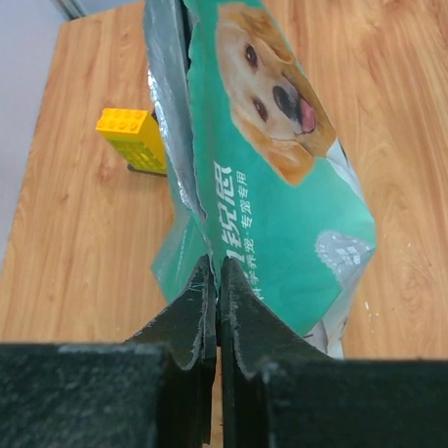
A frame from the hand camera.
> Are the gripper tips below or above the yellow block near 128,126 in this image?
In the image, the gripper tips are below the yellow block near 128,126.
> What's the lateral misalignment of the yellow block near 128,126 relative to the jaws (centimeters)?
I'd say 11.0cm left.
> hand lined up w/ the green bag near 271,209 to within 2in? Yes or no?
Yes
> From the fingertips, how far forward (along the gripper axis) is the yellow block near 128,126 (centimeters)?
Close to 31.1cm.
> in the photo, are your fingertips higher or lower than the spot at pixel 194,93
The fingertips are lower in the photo.
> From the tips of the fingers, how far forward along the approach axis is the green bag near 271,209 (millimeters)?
Approximately 54mm.
